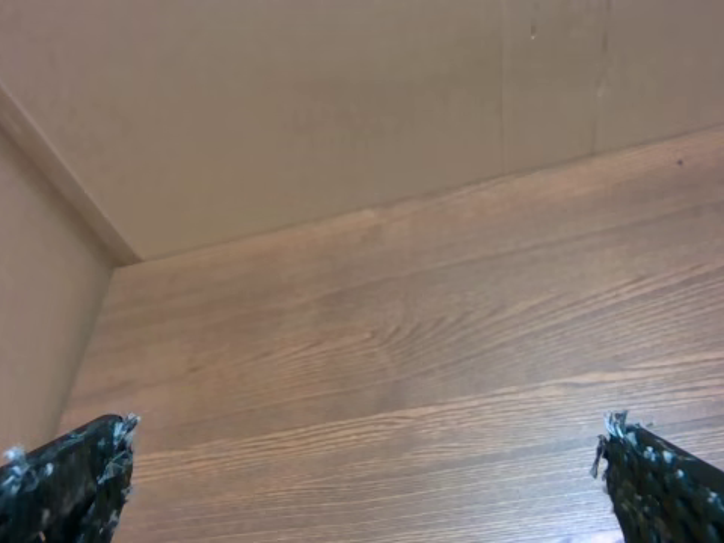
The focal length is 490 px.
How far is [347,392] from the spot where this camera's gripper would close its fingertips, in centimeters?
54.5

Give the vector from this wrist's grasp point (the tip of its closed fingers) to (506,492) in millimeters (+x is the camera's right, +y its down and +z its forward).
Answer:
(148, 196, 408)

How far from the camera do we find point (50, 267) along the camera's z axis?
2.611 feet

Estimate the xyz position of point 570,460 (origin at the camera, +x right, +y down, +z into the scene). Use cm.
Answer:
(22.0, 19.9, 50.6)

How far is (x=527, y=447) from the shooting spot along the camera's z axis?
526 millimetres

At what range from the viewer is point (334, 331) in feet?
2.278

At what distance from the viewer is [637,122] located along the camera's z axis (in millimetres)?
751

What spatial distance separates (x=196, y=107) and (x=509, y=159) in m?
0.484

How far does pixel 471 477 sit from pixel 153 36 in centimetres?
65.6

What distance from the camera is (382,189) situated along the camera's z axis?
824 mm

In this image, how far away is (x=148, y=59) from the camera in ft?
2.142

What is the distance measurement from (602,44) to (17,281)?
89.8cm

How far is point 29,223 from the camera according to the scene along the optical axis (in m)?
0.770

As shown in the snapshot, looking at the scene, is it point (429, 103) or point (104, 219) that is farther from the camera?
point (104, 219)

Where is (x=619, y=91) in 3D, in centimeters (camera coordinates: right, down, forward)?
(38.2, -26.7, 71.2)

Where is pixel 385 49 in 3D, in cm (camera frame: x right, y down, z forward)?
(3.2, -29.8, 65.5)

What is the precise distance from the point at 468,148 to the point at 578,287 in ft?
0.918

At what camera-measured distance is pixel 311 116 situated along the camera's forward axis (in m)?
0.722

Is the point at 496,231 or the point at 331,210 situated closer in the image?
the point at 496,231

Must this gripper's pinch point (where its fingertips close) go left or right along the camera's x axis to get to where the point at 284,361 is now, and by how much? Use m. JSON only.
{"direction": "left", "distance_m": 0.109}

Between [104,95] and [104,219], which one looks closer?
[104,95]

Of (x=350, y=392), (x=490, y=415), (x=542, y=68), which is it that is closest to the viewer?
(x=490, y=415)

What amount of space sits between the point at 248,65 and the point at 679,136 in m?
0.673

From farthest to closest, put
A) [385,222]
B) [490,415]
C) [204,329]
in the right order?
[385,222], [204,329], [490,415]

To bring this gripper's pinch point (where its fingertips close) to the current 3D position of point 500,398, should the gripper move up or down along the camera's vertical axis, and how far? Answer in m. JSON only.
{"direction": "down", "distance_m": 0.115}

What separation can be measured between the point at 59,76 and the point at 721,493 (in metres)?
0.807

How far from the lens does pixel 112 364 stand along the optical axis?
76.3 centimetres
